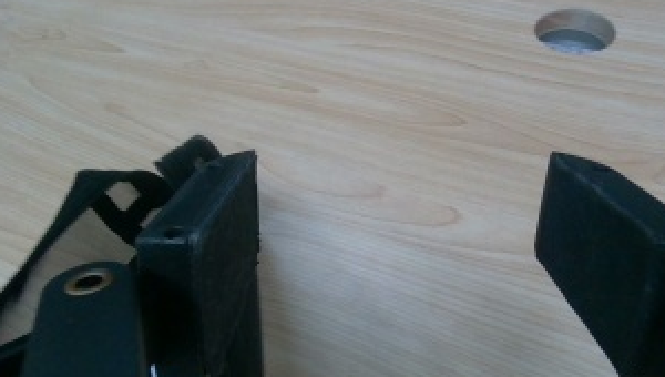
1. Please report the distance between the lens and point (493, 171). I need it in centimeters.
25.1
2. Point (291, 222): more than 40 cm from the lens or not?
No
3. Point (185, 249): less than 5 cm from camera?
No
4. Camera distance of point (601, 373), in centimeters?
18.6
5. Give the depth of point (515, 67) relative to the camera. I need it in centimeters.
29.6
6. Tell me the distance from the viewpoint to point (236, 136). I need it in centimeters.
30.2
